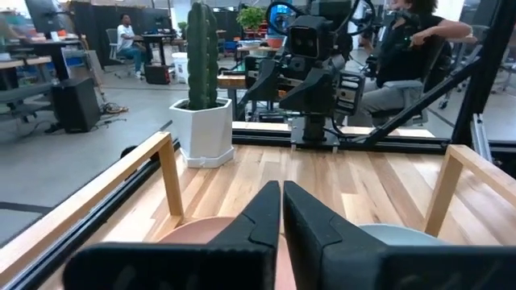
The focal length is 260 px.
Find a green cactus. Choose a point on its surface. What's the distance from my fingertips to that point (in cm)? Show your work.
Where the fingertips would meet: pixel (284, 192), depth ~ 11.0 cm
Green cactus: pixel (201, 32), depth ~ 52.2 cm
Ahead = object depth - fingertip depth = 52.2 - 11.0 = 41.2 cm
Right of the fingertips ~ -12.6 cm
Down from the fingertips ~ -24.9 cm
Straight-line distance = sqrt(ahead**2 + right**2 + down**2) = sqrt(41.2**2 + (-12.6)**2 + (-24.9)**2) = 49.8 cm
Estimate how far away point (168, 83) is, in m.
4.872
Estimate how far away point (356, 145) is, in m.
0.680
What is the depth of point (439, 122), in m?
2.846
